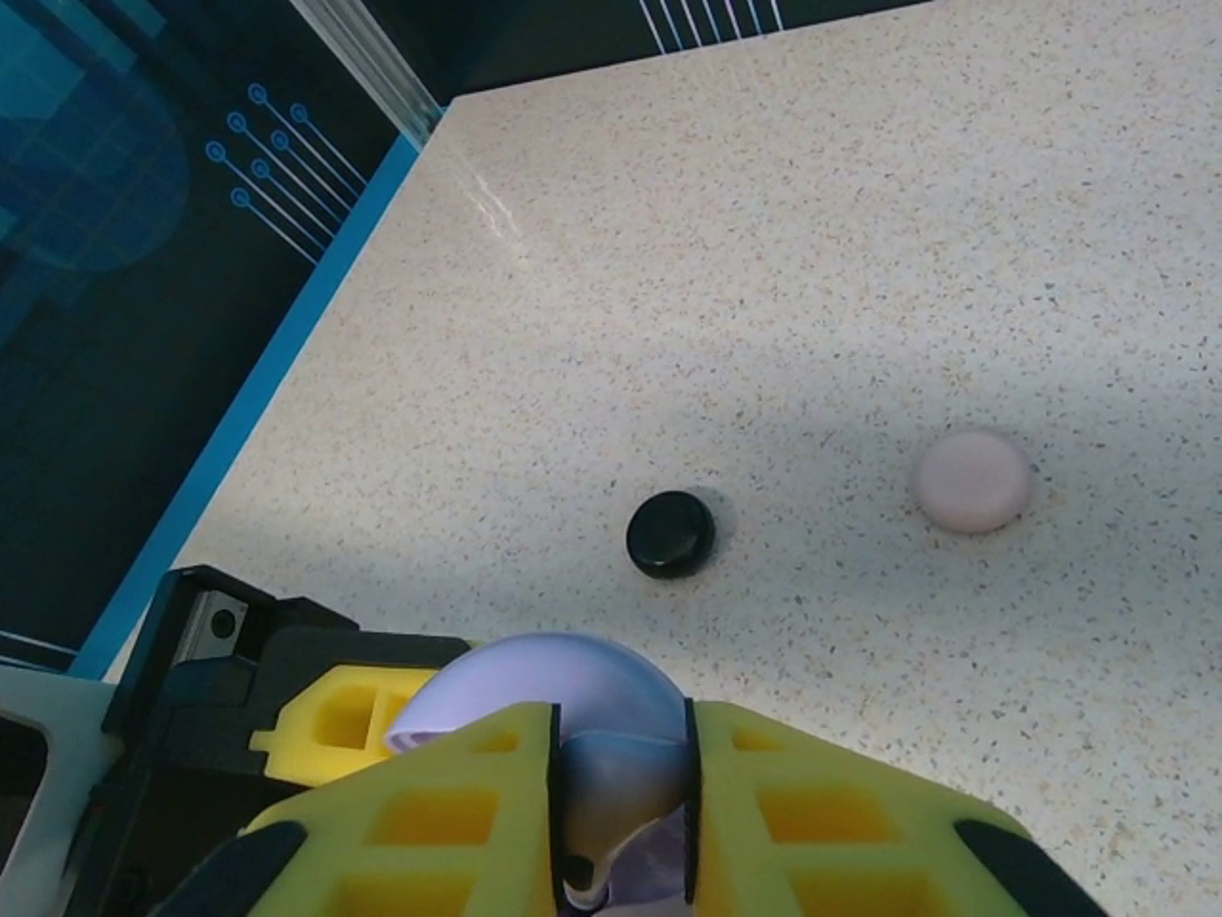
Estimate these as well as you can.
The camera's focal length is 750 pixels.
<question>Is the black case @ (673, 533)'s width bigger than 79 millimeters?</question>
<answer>No.</answer>
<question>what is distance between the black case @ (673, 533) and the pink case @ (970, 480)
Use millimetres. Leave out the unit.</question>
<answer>145</answer>
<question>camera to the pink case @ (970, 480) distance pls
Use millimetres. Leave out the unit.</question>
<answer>335</answer>
